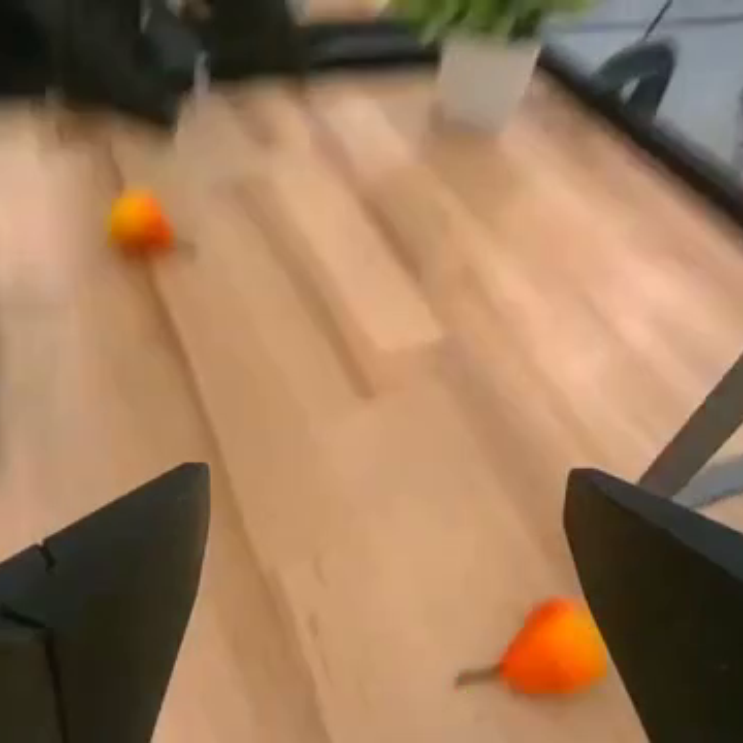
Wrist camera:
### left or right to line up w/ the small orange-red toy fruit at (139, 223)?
I'm going with left.

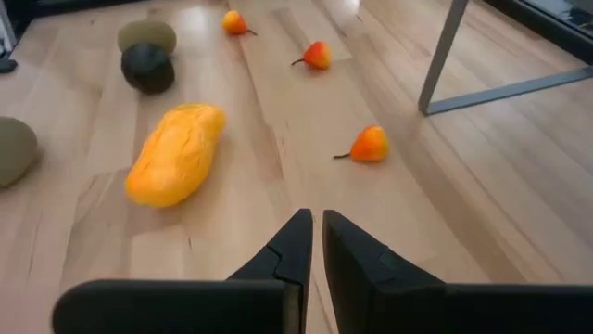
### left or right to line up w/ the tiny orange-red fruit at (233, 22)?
I'm going with left.

